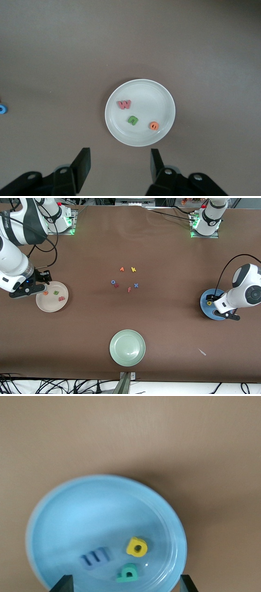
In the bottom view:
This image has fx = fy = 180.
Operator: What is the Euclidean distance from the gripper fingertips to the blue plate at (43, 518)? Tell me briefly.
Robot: 0.129 meters, roughly.
